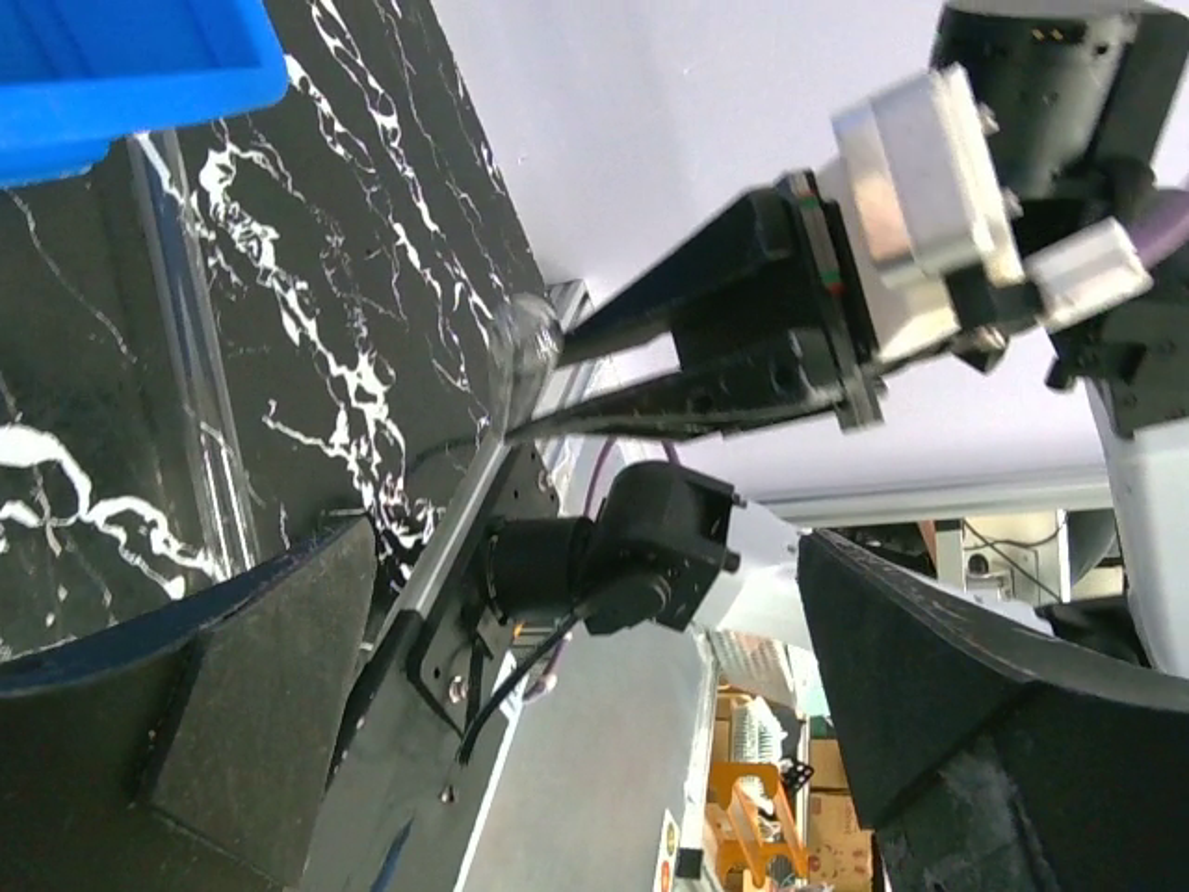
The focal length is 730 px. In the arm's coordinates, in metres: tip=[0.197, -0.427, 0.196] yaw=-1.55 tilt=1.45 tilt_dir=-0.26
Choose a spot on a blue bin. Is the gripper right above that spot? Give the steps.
Blue bin: at (216, 47)
Going straight down, the gripper lands at: (23, 603)
Error right in the picture ≈ -0.040 m (as if seen from straight overhead; perspective puts the point's pixel right of the landing spot)
Error up in the picture ≈ 0.153 m
Picture right, in the arm's axes = (cos(yaw), sin(yaw)) = (cos(-1.55), sin(-1.55)) = (0.021, -1.000)
Picture up, in the arm's axes = (-sin(yaw), cos(yaw)) = (1.000, 0.021)
Move = error right × picture right + error up × picture up = -0.040 × (0.021, -1.000) + 0.153 × (1.000, 0.021) = (0.152, 0.043) m
Goal = tip + move = (0.197, -0.427) + (0.152, 0.043) = (0.349, -0.384) m
Length of the move = √(0.152² + 0.043²) = 0.158 m
Lined up (within 0.02 m)? 0.158 ≥ 0.02, so no
